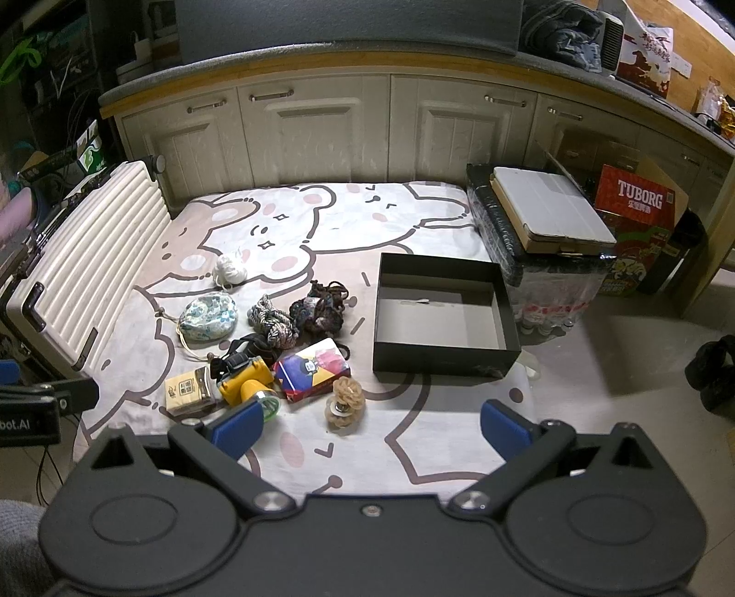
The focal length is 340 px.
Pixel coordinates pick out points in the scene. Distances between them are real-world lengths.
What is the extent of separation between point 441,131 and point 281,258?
48.0 cm

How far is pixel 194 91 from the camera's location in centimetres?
58.3

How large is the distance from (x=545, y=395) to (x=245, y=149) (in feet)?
2.963

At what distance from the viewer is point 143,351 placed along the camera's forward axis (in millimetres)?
496

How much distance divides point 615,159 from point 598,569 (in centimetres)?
103.0

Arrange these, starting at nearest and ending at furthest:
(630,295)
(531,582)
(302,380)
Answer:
1. (531,582)
2. (302,380)
3. (630,295)

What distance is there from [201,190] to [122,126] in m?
0.322

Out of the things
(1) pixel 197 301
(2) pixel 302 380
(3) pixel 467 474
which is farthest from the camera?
(1) pixel 197 301

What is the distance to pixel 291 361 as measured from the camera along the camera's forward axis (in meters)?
0.464

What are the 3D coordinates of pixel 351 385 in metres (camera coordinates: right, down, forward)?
(-0.031, 0.090, 0.441)

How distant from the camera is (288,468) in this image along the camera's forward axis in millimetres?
387

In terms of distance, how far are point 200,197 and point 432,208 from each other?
24.78 inches

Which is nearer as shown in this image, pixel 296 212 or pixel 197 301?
pixel 197 301

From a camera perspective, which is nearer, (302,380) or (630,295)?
(302,380)

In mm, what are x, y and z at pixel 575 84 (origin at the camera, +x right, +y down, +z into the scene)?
(469, -548, 556)

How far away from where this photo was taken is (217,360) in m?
0.441

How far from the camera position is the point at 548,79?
56.4cm

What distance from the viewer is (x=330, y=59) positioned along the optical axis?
1.825 feet

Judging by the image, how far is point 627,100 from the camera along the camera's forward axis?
55.0 centimetres

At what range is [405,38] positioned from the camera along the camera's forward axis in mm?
514

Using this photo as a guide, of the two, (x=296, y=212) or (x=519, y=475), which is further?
(x=296, y=212)

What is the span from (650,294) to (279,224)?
3.610ft

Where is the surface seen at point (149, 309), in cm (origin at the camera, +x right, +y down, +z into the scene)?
(-43.9, -1.6, 55.8)
